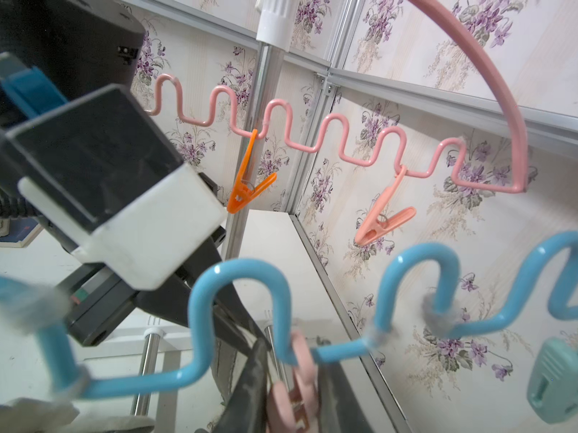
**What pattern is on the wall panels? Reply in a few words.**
Purple flowers with leaves

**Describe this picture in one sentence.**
A black and white robot arm is among wavy pink and blue hanging rails with small plastic clips on them, in front of papered wall panels.

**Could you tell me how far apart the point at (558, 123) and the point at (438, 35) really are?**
0.259 meters

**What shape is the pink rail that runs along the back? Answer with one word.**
Wavy

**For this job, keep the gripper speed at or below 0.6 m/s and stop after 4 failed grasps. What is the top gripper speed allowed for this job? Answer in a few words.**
0.6 m/s

